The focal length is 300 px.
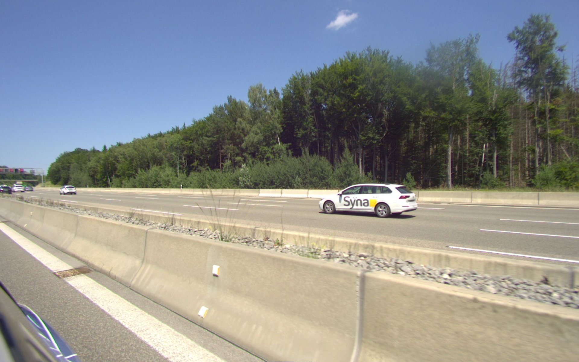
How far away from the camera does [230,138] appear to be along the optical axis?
6862 centimetres

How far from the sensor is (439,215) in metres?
11.4

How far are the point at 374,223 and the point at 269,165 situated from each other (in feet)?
179

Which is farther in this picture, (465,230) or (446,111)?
(446,111)

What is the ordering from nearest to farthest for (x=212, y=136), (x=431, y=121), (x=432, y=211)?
(x=432, y=211)
(x=431, y=121)
(x=212, y=136)

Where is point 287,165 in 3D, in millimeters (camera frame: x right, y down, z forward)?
(432, -2627, 56412)

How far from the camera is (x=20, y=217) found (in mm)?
11218

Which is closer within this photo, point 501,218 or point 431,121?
point 501,218

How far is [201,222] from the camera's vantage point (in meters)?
12.0

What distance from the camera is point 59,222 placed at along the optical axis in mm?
7648

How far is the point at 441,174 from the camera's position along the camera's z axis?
2375 inches

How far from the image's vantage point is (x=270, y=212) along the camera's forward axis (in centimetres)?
1608

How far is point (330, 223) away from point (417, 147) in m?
56.3

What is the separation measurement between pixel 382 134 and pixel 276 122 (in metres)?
22.5

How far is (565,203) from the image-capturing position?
17360mm

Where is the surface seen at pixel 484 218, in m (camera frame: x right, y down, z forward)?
(8.21, 1.55, 12.36)

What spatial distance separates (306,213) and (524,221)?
8948 millimetres

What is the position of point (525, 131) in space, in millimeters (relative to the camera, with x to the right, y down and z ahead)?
(42252, -8297, 52898)

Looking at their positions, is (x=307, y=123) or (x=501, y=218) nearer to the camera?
(x=501, y=218)

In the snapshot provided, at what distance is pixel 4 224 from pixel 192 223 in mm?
7302

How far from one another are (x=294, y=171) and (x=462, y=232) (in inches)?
1810

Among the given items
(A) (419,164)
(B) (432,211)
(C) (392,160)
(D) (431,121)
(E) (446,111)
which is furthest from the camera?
(C) (392,160)

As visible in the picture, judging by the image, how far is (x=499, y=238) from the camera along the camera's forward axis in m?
7.88
